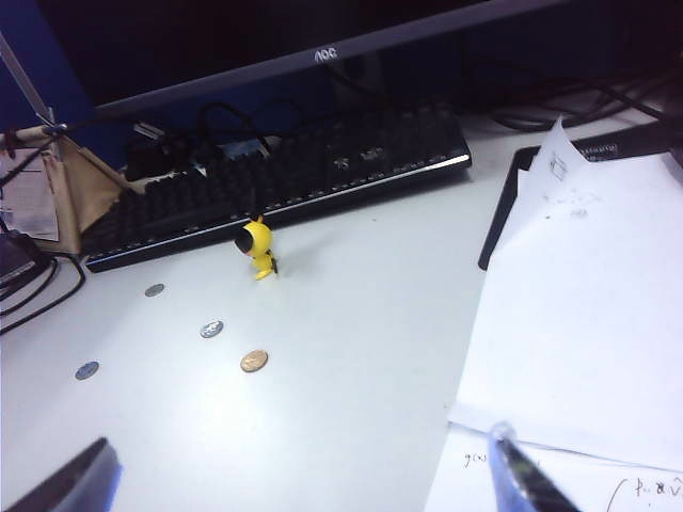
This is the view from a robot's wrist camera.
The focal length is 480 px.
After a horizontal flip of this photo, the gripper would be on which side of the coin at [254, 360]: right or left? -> Left.
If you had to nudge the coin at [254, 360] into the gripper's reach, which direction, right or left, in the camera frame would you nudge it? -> Right.
